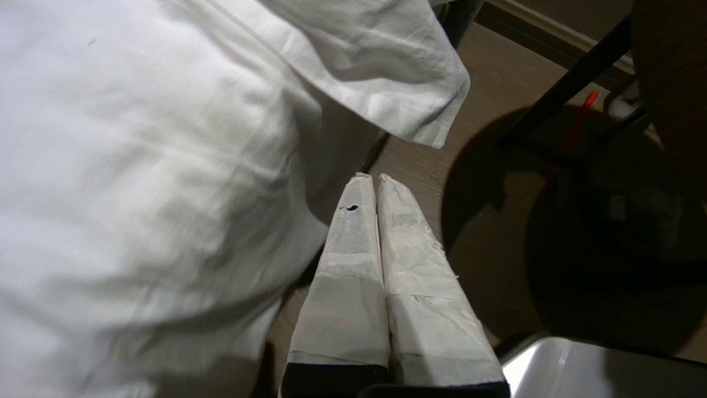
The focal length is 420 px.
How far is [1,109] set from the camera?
14.7 centimetres

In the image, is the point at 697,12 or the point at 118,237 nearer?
the point at 118,237

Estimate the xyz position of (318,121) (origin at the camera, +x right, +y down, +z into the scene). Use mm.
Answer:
(-19, -41, 223)

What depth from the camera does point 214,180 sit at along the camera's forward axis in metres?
0.174

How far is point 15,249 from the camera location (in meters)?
0.139

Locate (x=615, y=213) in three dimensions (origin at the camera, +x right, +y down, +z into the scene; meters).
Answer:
(0.485, 0.026, 0.783)

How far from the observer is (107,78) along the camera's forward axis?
157mm

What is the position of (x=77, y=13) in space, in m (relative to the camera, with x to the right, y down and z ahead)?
(-0.109, -0.074, 0.160)

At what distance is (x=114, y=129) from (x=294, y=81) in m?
0.081

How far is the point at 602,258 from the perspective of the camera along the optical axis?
0.771 m

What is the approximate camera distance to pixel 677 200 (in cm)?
80.1

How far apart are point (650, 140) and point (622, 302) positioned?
322 mm

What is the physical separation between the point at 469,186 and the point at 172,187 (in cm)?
69.2

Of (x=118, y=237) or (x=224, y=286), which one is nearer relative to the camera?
(x=118, y=237)

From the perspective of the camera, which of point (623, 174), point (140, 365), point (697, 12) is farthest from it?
point (623, 174)

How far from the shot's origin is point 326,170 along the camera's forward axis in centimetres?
31.4

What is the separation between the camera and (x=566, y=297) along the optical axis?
754 mm

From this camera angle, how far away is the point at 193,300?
18.1cm

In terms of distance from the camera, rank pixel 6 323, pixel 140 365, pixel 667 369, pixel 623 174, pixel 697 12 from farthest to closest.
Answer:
pixel 623 174 → pixel 667 369 → pixel 697 12 → pixel 140 365 → pixel 6 323

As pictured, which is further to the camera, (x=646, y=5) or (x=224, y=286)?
(x=646, y=5)

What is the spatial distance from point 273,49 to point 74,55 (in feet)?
0.261

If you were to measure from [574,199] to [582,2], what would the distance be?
357 millimetres

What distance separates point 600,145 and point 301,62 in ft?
2.556
